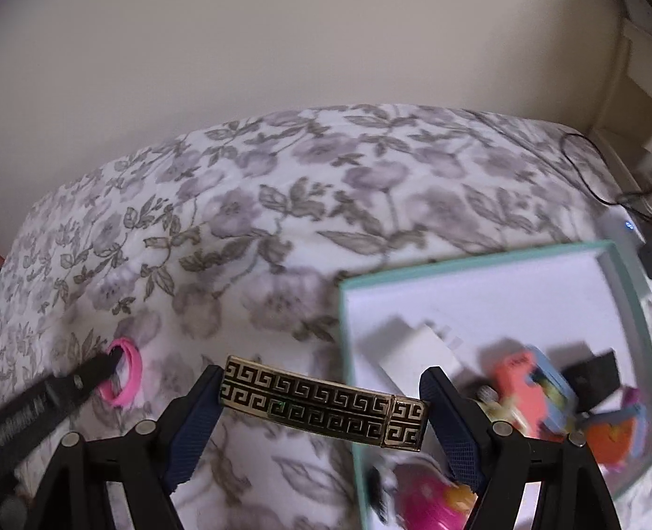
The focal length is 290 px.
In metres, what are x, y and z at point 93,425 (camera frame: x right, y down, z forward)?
(-0.239, 0.157, 0.189)

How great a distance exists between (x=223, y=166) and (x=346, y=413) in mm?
338

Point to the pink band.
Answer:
[125, 372]

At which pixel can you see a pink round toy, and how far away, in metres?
(429, 504), 0.103 metres

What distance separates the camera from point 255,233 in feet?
0.905

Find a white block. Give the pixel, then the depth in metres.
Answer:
(414,349), 0.175 metres

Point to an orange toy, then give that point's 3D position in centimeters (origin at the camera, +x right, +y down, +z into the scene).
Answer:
(518, 382), at (13.3, 7.7, 15.5)

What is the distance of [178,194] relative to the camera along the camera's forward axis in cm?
33.2

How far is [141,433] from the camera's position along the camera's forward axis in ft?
0.203

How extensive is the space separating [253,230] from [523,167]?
0.329 m

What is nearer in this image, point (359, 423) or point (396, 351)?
point (359, 423)

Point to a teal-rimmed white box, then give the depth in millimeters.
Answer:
(480, 264), 206 millimeters

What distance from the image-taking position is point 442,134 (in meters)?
0.326

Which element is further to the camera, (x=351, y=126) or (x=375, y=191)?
(x=351, y=126)

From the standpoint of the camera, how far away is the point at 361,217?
269mm

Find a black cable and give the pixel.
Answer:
(589,188)

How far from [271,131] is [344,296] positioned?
27.9cm

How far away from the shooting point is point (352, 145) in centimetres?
32.8

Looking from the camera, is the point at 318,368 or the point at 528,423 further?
the point at 318,368

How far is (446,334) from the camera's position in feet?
0.663

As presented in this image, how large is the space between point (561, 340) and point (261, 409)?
24.3cm

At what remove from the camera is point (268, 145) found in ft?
1.151

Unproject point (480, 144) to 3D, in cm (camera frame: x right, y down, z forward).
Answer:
(19.8, -15.9, 31.2)
